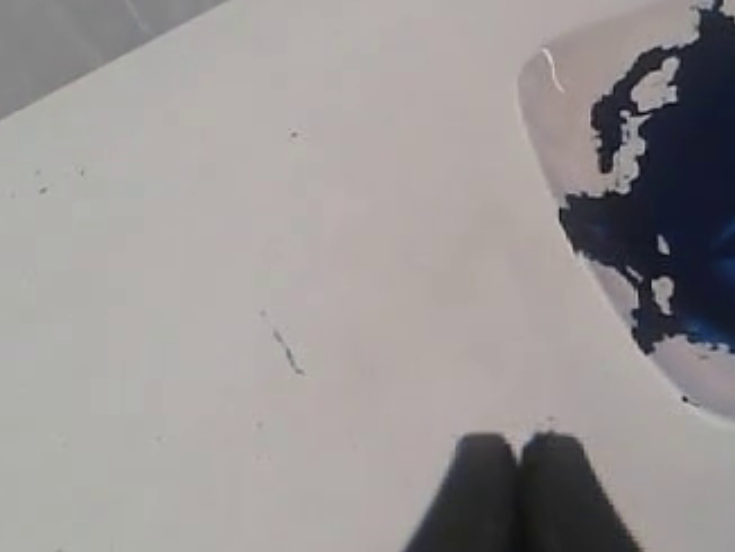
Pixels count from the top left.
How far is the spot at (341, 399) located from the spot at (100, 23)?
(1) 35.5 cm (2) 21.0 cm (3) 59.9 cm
1
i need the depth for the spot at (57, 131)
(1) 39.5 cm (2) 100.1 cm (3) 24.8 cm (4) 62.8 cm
4
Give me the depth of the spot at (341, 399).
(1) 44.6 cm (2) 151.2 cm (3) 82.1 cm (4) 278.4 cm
1
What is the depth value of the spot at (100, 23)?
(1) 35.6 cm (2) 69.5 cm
2
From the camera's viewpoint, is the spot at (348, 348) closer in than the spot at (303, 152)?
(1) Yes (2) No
1
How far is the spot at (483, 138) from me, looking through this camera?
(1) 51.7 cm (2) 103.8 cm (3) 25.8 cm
1
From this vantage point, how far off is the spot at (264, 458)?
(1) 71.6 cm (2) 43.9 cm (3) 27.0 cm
2
